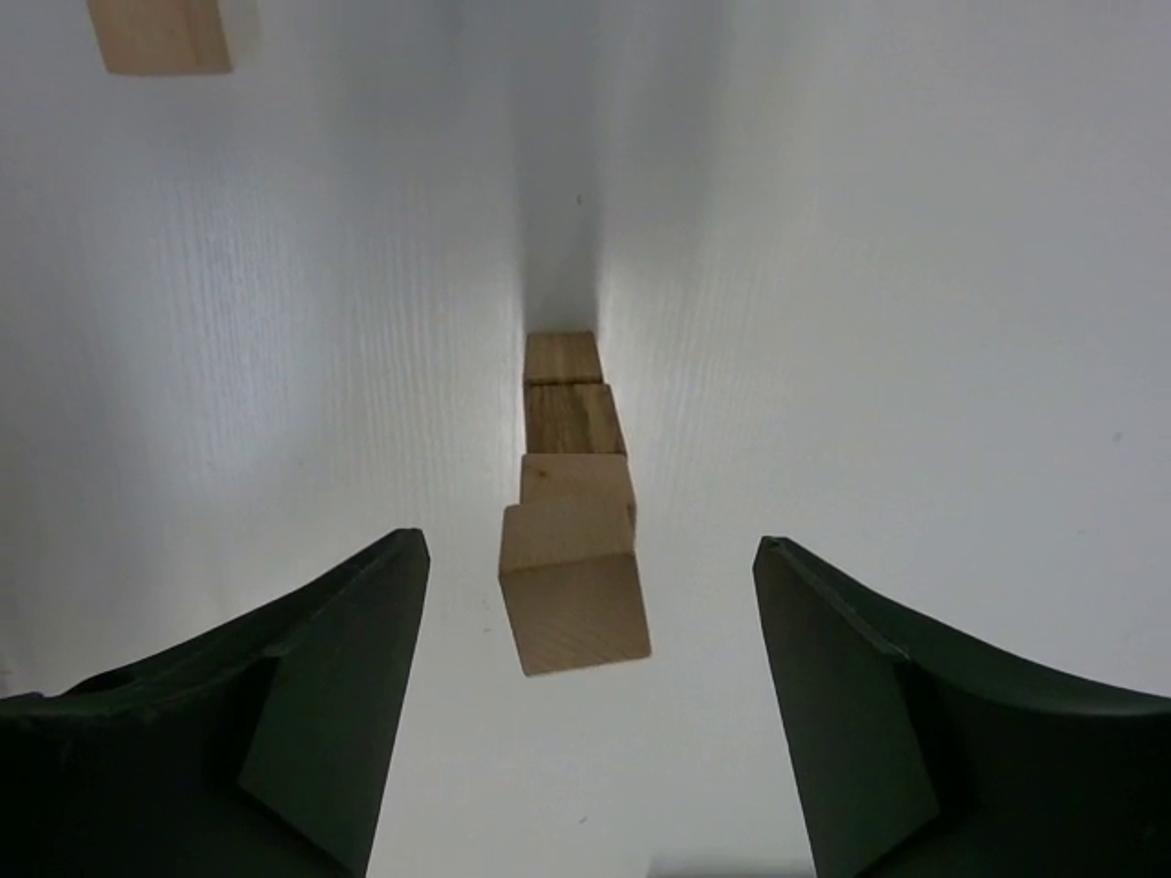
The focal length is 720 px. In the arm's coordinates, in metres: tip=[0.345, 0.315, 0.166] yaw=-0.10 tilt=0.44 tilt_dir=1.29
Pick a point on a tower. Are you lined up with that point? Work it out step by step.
Tower: at (571, 430)
Spot straight below the gripper: (581, 527)
Error right in the image: about 0.002 m
Error up in the image: about -0.006 m, after correcting for the viewing angle (in raw pixels, the point is above the landing spot)
Image right, in the arm's axes = (cos(yaw), sin(yaw)) = (cos(-0.10), sin(-0.10)) = (0.995, -0.100)
Image up, in the arm's axes = (-sin(yaw), cos(yaw)) = (0.100, 0.995)
Move = error right * image right + error up * image up = 0.002 * (0.995, -0.100) + (-0.006) * (0.100, 0.995) = (0.001, -0.006) m
New position = tip + move = (0.345, 0.315) + (0.001, -0.006) = (0.346, 0.309) m
Length of the move = sqrt(0.001^2 + (-0.006)^2) = 0.006 m
Lined up (within 0.02 m)? 0.006 < 0.02, so yes
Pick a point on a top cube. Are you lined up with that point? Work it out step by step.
Top cube: at (575, 615)
Spot straight below the gripper: (581, 527)
Error right in the image: about -0.002 m
Error up in the image: about -0.017 m
Image right, in the arm's axes = (cos(yaw), sin(yaw)) = (cos(-0.10), sin(-0.10)) = (0.995, -0.100)
Image up, in the arm's axes = (-sin(yaw), cos(yaw)) = (0.100, 0.995)
Move = error right * image right + error up * image up = -0.002 * (0.995, -0.100) + (-0.017) * (0.100, 0.995) = (-0.004, -0.017) m
New position = tip + move = (0.345, 0.315) + (-0.004, -0.017) = (0.341, 0.298) m
Length of the move = sqrt((-0.004)^2 + (-0.017)^2) = 0.017 m
Lined up (within 0.02 m)? 0.017 < 0.02, so yes
